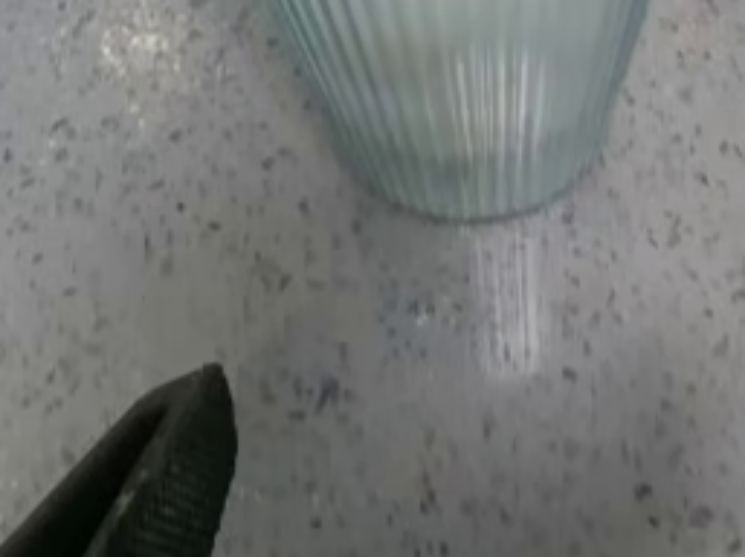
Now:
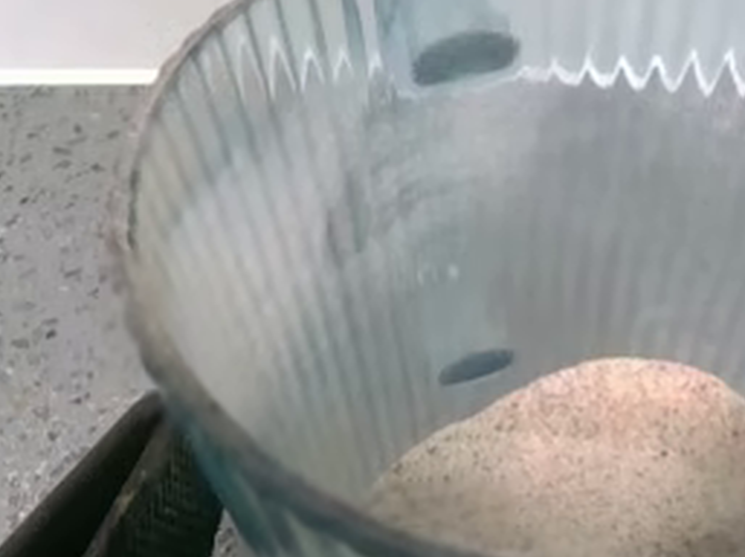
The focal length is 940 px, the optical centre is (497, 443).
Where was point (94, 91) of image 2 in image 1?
out of view
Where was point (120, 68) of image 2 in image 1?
out of view
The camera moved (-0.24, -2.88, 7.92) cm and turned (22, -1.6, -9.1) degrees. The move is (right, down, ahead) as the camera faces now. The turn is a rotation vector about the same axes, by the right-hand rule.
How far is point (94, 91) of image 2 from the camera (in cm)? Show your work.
In image 1: out of view, so can't triangulate
Depth by eye ≈ 25.5 cm
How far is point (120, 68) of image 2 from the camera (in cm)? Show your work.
In image 1: out of view, so can't triangulate
Depth by eye ≈ 25.5 cm
